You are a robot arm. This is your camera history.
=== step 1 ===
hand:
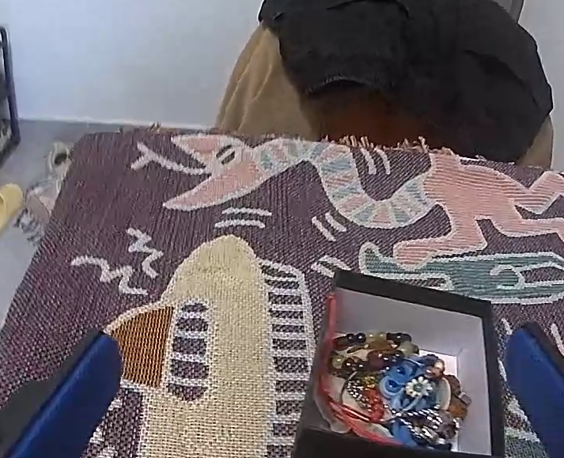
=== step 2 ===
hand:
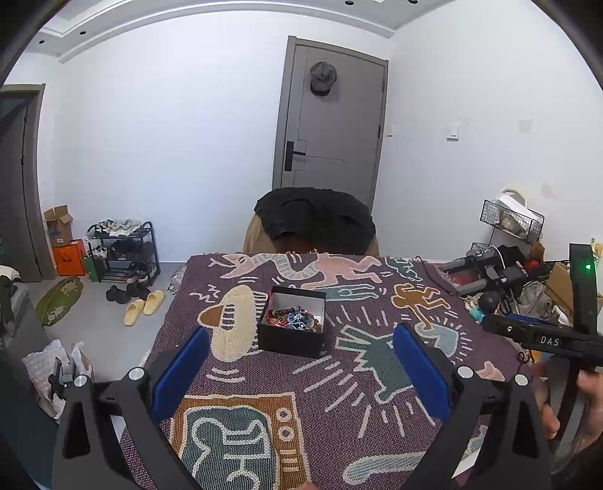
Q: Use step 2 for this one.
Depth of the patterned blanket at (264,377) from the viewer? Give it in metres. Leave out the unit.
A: 0.315
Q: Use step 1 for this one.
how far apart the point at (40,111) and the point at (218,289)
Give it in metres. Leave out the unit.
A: 1.712
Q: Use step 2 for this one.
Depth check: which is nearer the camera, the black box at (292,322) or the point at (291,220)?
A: black box at (292,322)
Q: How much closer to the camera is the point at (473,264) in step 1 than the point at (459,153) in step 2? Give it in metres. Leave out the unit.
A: 0.540
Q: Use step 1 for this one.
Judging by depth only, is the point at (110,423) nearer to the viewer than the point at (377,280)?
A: Yes
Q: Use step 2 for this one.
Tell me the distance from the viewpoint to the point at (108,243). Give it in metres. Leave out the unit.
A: 1.467
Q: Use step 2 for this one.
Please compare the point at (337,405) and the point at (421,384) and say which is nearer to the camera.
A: point at (421,384)
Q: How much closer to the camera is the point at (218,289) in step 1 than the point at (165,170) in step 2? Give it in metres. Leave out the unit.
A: 1.147
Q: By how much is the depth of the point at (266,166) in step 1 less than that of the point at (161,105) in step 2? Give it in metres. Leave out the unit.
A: 0.780
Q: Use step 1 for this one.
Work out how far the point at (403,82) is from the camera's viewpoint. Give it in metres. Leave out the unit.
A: 0.669
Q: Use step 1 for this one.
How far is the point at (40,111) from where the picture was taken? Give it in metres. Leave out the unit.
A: 1.714
